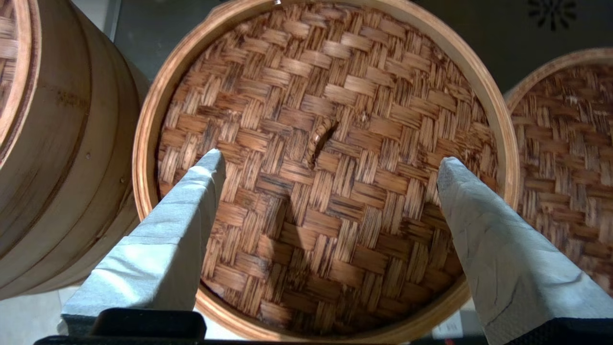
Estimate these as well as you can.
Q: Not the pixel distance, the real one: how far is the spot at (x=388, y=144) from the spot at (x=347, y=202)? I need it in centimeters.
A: 4.9 cm
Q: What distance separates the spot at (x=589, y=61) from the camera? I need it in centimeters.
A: 29.0 cm
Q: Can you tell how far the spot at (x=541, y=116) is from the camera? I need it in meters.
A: 0.279 m
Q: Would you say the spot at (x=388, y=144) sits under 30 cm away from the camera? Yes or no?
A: yes
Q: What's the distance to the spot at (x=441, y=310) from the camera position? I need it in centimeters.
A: 19.1 cm
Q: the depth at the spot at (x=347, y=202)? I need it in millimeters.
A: 207 mm
